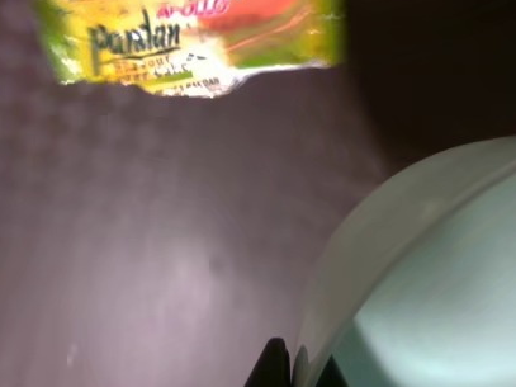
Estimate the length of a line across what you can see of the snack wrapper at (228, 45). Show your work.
True span ~ 13.6 cm
Edge pixels: (43, 45), (339, 45)
Apparent span = 339 - 43 = 296 px
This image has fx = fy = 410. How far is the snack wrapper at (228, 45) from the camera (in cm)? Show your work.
Depth = focal length * true span / apparent span = 410 * 13.6 / 296 = 18.8 cm
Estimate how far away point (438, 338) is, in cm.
13.7
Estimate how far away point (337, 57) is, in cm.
19.5
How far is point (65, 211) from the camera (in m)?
0.211
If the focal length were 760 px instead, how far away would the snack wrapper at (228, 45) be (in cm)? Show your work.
Depth = focal length * true span / apparent span = 760 * 13.6 / 296 = 34.9 cm
